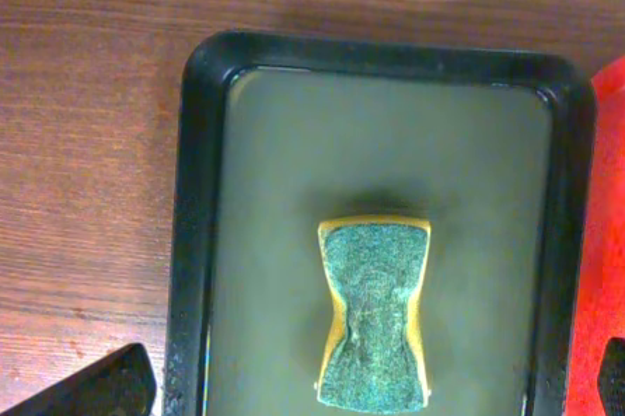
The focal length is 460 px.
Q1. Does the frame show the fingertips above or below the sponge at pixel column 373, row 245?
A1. below

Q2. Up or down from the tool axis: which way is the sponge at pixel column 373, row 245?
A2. down

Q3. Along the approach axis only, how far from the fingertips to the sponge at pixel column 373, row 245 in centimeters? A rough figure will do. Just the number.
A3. 12

